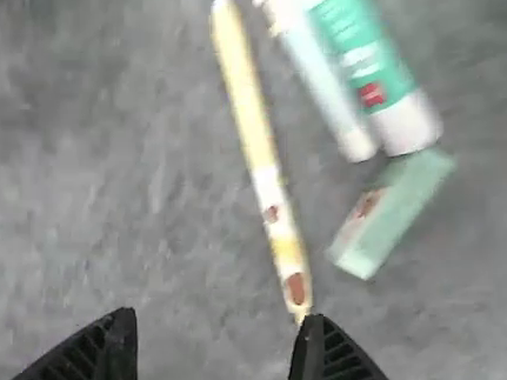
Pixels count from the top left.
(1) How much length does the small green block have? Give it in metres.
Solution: 0.061 m
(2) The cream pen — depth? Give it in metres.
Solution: 0.226 m
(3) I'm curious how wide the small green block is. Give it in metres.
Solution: 0.023 m
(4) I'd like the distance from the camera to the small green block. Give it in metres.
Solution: 0.224 m
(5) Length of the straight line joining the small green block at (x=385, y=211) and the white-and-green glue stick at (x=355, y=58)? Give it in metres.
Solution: 0.063 m
